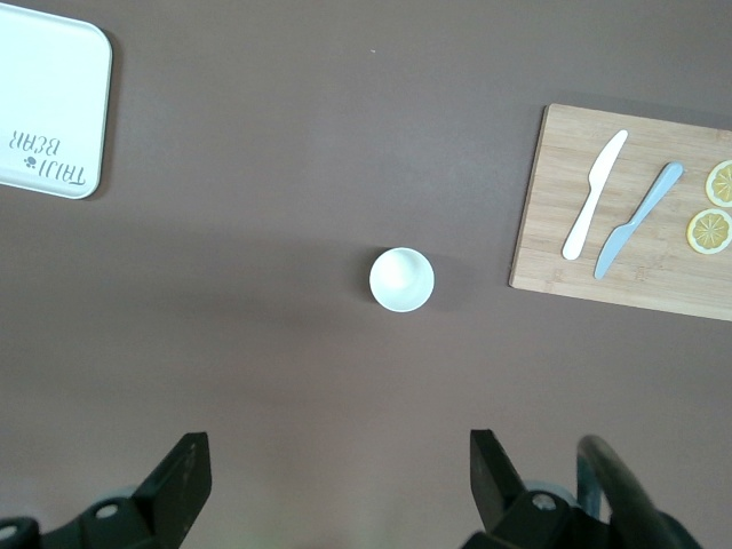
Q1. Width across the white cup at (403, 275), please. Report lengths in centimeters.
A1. 7.9 cm

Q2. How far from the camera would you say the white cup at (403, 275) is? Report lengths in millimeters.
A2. 589 mm

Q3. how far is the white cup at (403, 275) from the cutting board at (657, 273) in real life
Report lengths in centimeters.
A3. 34.0 cm

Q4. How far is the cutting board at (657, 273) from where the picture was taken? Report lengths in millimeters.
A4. 587 mm

